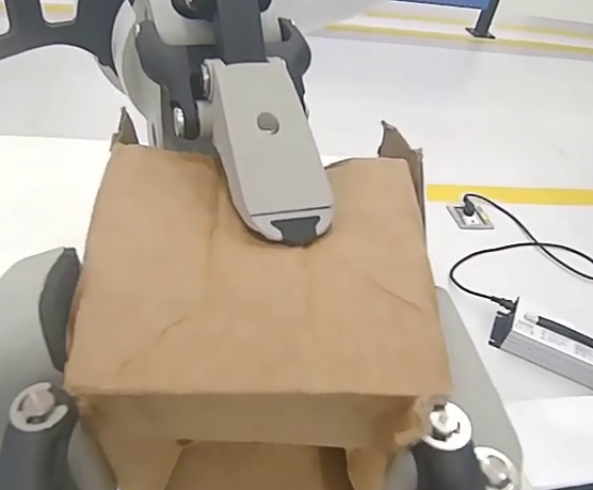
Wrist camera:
### Does the socket near <475, 220> appear deeper in the image than the point at <231, 13>? Reply YES or NO.
YES

### The point at <494, 456> closer than 2 inches to the lens? Reply YES or NO.
NO

### Camera-to-power brick near <557, 348> range? Round it. Reply in plain English.
The depth is 47 inches.

### What is the Euclidean distance between the power brick near <557, 348> and the socket near <475, 220>? Round it. Reply in plain English.
Straight line: 23 inches.

### Which of the two, the point at <291, 53> or the point at <76, 111>, is further from the camera? Reply in plain English.
The point at <76, 111> is the farther one.

### For the log: distance between the point at <69, 396> and the point at <76, 111>? Round it. Reply in plain English.
That's roughly 78 inches.

### How far do you reckon the point at <493, 366> is from the point at <231, 13>? Round it. Reply in plain English.
About 49 inches, straight-line.

### Can you tell how far the point at <69, 396> is from the camera? Round it. Reply in plain English.
About 3 inches.

